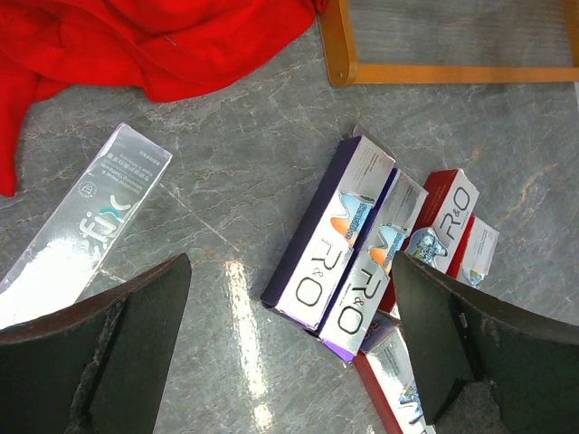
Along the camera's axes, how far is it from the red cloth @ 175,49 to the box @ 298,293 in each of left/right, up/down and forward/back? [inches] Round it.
right: 4 in, down: 8 in, forward: 1 in
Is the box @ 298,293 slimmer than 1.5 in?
no
